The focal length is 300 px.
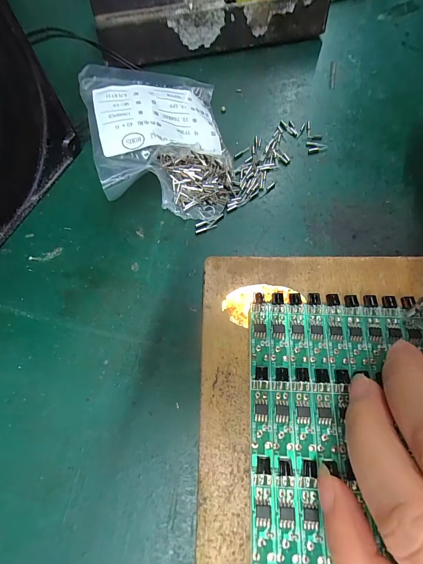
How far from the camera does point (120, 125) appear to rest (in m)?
0.15

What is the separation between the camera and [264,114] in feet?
0.63

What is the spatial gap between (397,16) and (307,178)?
0.18m

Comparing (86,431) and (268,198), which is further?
(268,198)

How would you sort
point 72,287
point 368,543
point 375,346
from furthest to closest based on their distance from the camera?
1. point 72,287
2. point 375,346
3. point 368,543

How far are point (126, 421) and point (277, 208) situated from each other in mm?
129

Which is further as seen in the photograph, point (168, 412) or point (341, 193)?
point (341, 193)

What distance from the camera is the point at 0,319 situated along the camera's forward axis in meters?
0.14

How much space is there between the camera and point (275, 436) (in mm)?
111

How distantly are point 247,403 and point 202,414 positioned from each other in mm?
19

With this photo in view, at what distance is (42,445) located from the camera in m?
0.12

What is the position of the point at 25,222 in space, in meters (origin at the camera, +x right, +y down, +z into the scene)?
(-0.103, -0.033, 0.165)

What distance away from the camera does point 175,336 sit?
5.44 inches

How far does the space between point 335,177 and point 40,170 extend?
168 millimetres

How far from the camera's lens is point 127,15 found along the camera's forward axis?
19.2 centimetres

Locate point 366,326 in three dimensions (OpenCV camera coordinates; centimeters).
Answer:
(6.6, 1.9, 12.6)

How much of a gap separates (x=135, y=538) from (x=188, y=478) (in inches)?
1.04

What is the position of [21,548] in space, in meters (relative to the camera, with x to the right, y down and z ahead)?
(-0.070, 0.098, 0.109)

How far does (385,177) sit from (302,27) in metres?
0.13

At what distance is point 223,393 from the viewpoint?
123 mm

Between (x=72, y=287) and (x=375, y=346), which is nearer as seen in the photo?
(x=375, y=346)

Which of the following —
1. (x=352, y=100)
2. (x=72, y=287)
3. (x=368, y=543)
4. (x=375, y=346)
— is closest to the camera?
(x=368, y=543)

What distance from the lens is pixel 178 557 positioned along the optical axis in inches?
4.19
